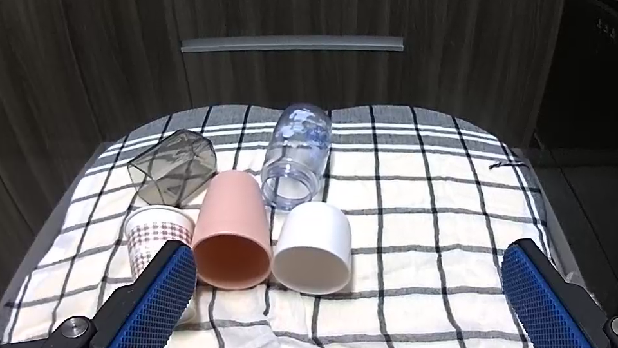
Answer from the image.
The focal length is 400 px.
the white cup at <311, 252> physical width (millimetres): 64
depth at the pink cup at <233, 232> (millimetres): 312
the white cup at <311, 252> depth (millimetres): 314
